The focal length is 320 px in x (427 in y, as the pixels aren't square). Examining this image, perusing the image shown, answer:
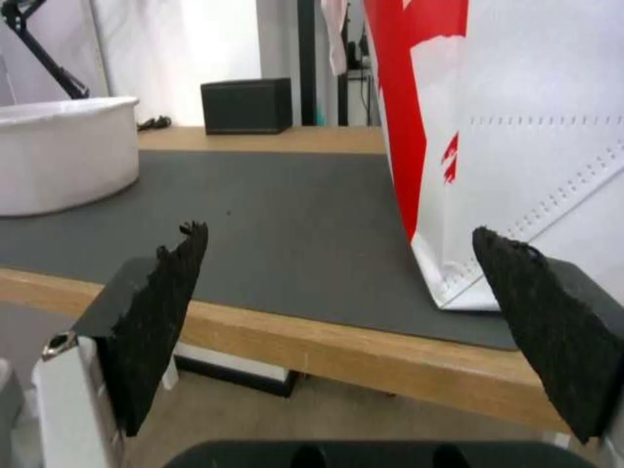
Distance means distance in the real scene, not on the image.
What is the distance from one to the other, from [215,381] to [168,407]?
18.5 centimetres

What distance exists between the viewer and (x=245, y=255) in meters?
0.338

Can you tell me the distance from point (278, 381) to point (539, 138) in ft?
3.921

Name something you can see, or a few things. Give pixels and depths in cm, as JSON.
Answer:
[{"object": "bag", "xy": [520, 130], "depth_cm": 19.3}]

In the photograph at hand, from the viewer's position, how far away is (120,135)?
43.9 cm

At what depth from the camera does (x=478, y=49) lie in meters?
0.189

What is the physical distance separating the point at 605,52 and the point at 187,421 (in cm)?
132.3

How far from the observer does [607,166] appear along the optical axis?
186 millimetres

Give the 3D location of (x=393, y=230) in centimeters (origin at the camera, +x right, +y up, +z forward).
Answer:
(9.5, 0.2, 37.1)

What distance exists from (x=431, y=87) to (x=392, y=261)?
5.68 inches

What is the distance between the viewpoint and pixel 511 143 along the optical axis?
0.196m

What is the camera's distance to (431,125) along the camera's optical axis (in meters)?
0.212

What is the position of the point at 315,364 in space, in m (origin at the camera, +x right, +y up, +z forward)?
(0.002, -0.076, 0.243)

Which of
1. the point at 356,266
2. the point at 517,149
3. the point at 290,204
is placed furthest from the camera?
the point at 290,204

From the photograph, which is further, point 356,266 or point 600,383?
point 356,266

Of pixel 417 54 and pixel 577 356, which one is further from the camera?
pixel 417 54

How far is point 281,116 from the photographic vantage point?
795 millimetres

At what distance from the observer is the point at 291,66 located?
1.039 m
